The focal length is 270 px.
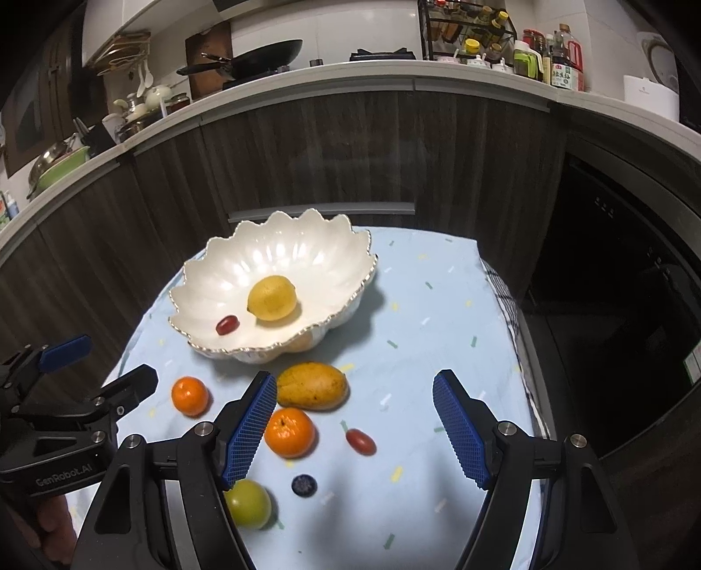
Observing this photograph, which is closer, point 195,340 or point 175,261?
point 195,340

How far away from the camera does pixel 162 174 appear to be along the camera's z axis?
26.19 inches

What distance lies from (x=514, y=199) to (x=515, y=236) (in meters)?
0.13

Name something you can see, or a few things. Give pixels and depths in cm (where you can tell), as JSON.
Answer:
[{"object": "light blue patterned cloth", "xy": [437, 308], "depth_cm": 33.5}, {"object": "black wok", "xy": [259, 57]}, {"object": "black wire spice rack", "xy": [463, 30]}, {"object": "pale counter", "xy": [351, 73], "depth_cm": 44.1}, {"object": "white appliance", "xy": [653, 99]}, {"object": "mango", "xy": [313, 386], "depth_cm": 23.9}]

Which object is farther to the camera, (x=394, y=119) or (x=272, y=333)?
(x=394, y=119)

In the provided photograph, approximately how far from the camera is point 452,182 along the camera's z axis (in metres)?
0.62

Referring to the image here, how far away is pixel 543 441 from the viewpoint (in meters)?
0.07

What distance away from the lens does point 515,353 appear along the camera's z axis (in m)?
0.26

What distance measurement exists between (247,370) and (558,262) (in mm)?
758

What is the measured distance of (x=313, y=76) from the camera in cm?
45.0

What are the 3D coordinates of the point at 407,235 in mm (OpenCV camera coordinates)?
(92, -119, 463)

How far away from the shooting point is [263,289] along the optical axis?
30.8 cm

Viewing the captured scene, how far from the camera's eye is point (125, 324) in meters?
0.71

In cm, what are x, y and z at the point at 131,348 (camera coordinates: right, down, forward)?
(-35.6, 7.3, 31.3)

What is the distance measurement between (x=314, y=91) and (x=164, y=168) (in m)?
0.57

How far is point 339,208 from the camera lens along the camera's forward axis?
0.72m

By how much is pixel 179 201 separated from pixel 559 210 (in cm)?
117.5

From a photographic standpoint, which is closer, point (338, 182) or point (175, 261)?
point (338, 182)
